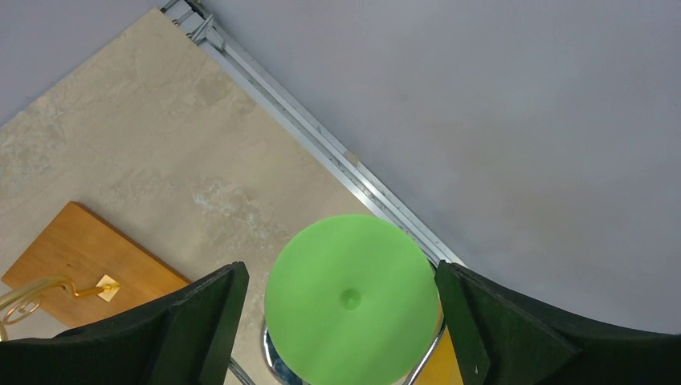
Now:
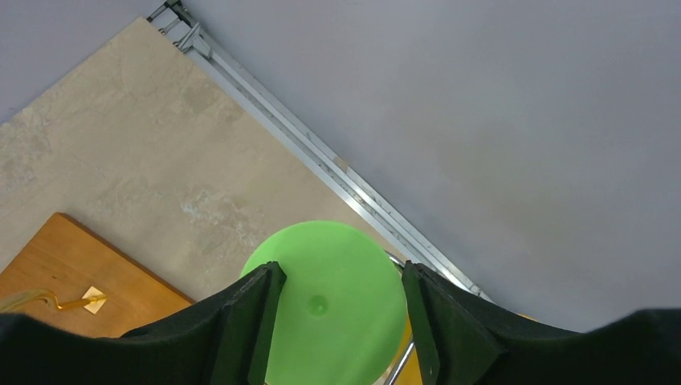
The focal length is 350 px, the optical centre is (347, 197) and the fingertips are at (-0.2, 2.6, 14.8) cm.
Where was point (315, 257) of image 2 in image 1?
[345, 251]
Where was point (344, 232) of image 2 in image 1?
[375, 227]
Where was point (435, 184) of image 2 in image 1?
[446, 180]
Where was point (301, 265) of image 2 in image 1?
[331, 258]
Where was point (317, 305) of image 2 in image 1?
[348, 298]
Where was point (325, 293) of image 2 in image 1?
[357, 287]
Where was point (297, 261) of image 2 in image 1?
[327, 255]
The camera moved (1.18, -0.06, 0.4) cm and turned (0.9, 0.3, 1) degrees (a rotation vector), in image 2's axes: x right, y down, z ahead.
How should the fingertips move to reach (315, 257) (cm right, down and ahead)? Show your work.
Match in image 1: (345, 251)
Lens distortion: small
With the camera's turn undone = (345, 251) rotated by (-0.9, -0.3, -1) degrees = (344, 257)
Parallax in x = 344 - 315 = 29 px
Pixels from centre = 344 - 347 = -3 px
Depth = (focal length * move right - pixels from centre * move ahead) / parallax = (350 * 1.18 - (-3) * 0.4) / 29 = (413 - (-1.2)) / 29 = 414.2 / 29 = 14.3 cm
Right of the camera = (x - centre x) * depth / focal length = (315 - 347) * 14.3 / 350 = -1.3 cm
Down from the camera = (y - centre y) * depth / focal length = (257 - 197) * 14.3 / 350 = 2.5 cm
From the fingertips = (right, down, depth) - fingertips = (-1.3, 2.5, 14.3) - (-0.2, 2.6, 14.8) = (-1.1, -0.1, -0.5) cm
Would the fingertips close on that exact spot? yes
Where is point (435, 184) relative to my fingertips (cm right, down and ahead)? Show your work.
Match in image 1: (446, 180)
Lens distortion: small
With the camera's turn undone = (446, 180) rotated by (-0.9, -0.3, -1) degrees = (444, 184)
Parallax in x = 444 - 435 = 9 px, too small to triangulate
Estimated depth: about 39.2 cm
Right of the camera = (x - centre x) * depth / focal length = (435 - 347) * 39.2 / 350 = 9.9 cm
Down from the camera = (y - centre y) * depth / focal length = (184 - 197) * 39.2 / 350 = -1.5 cm
From the fingertips = (right, down, depth) - fingertips = (9.9, -1.5, 39.2) - (-0.2, 2.6, 14.8) = (10.1, -4.1, 24.4) cm
Would the fingertips close on that exact spot? no
